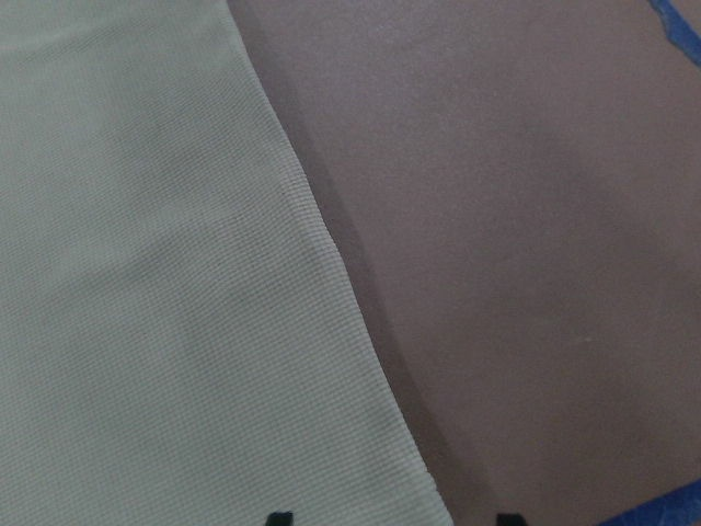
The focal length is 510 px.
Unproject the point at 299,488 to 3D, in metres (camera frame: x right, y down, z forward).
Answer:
(-0.018, 0.078, 0.175)

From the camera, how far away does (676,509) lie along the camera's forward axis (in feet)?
0.50

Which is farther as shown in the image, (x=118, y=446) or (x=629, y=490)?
(x=118, y=446)

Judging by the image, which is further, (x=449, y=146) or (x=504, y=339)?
(x=449, y=146)

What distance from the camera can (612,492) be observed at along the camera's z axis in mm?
157

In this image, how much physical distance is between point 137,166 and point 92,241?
0.127 feet

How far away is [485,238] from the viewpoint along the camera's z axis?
0.19m

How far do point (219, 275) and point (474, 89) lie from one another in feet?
0.41

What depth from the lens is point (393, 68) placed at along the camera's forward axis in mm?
212

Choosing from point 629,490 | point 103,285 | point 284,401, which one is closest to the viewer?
point 629,490

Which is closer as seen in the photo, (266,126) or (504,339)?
(504,339)

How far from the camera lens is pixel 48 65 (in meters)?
0.26

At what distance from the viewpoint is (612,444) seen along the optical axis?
16.0 cm

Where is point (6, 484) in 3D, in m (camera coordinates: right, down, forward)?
(-0.139, 0.090, 0.202)

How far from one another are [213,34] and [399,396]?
0.603 ft

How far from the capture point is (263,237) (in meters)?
0.20

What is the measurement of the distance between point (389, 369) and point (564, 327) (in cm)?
6.2

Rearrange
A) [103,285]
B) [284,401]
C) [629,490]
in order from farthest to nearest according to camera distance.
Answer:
[103,285] > [284,401] > [629,490]

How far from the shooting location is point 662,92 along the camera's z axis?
0.18 metres

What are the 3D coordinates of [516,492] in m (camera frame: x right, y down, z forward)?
(0.053, 0.074, 0.163)

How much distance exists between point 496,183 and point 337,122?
2.76 inches

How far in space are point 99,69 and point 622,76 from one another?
9.23 inches

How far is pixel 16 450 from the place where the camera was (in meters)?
0.20
